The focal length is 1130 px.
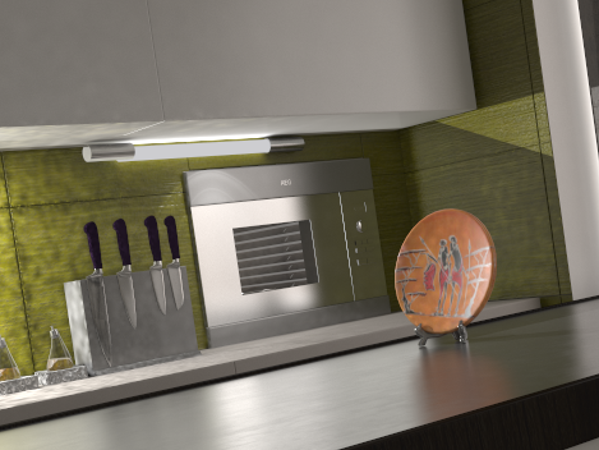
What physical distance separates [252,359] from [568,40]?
4.46 ft

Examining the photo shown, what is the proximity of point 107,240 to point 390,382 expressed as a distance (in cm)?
166

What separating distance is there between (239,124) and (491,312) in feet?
2.72

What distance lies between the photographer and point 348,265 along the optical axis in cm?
329

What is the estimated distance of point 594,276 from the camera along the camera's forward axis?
3.13 meters

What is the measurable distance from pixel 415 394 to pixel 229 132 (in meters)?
1.88

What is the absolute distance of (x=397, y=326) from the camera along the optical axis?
9.08 feet

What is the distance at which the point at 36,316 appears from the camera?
8.71 ft

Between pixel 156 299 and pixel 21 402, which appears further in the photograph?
pixel 156 299

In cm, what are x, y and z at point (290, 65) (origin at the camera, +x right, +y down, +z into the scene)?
(-2, -39, 281)

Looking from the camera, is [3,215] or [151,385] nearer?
[151,385]

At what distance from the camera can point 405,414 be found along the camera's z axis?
100 centimetres

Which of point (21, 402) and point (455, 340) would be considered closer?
point (455, 340)

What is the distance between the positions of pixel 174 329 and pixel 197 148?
1.68ft

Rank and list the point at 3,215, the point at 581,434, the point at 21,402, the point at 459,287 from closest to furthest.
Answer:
the point at 581,434
the point at 459,287
the point at 21,402
the point at 3,215

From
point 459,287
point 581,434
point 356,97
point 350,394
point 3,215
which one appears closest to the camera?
point 581,434

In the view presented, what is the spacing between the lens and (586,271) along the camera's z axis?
3110mm

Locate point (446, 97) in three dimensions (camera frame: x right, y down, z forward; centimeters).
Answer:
(41, -35, 316)

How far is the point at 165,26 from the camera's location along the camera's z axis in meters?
2.59

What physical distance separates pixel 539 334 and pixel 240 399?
1.60 feet

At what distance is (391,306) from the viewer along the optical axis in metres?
3.40

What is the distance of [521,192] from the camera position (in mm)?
3158

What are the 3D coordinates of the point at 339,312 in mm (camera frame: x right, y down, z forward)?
(114, 252, 3240)
